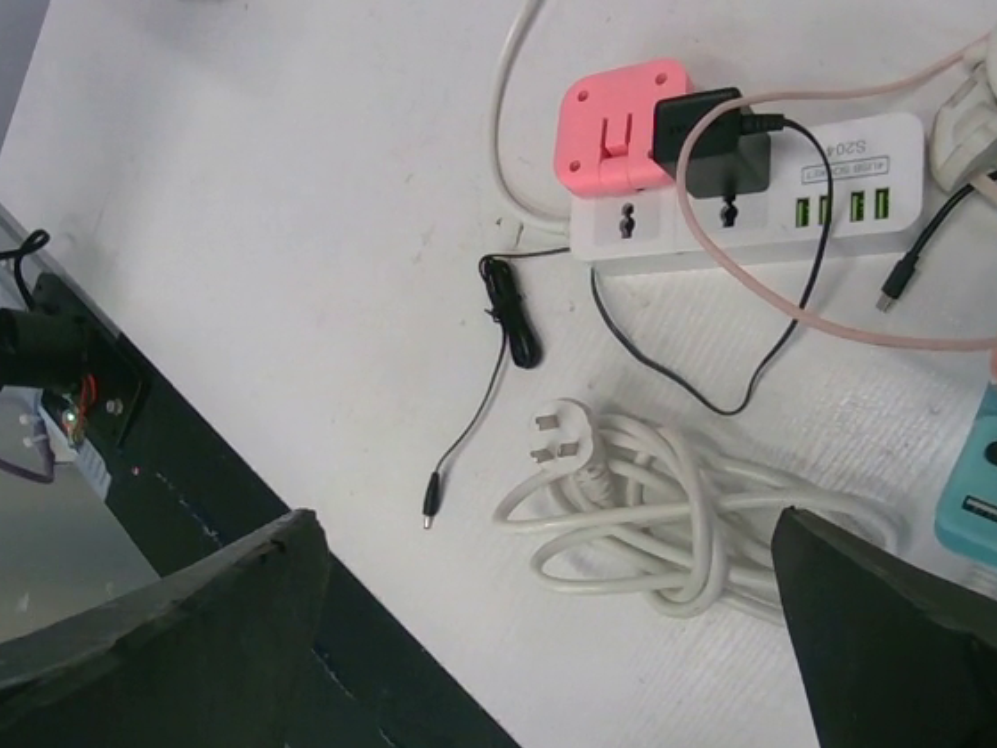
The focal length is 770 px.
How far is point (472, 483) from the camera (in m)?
0.44
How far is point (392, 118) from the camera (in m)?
0.48
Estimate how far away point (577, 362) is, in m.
0.41
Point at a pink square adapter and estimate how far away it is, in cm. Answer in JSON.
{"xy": [602, 161], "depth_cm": 35.1}
